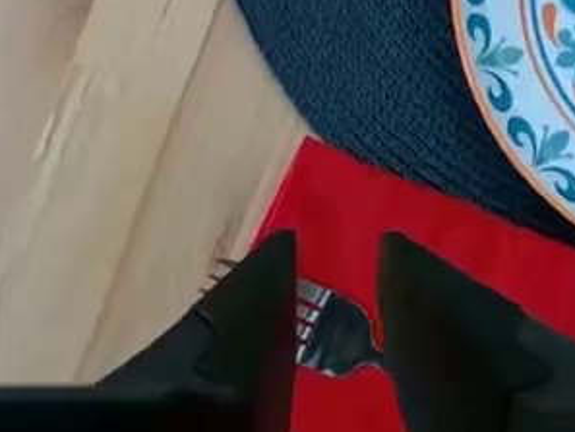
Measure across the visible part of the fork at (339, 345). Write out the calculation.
Real size ~ 2.9 cm
Edges: (339, 295), (339, 376)
Size in the image = 376 - 295 = 81 px
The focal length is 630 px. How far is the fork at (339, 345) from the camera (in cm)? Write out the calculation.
Distance = focal length * real size / size in the image = 630 * 2.9 / 81 = 22.6 cm
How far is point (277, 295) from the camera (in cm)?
7.9
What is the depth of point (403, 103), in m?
0.239
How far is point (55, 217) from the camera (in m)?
0.240
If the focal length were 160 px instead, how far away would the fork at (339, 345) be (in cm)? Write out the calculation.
Distance = focal length * real size / size in the image = 160 * 2.9 / 81 = 5.7 cm
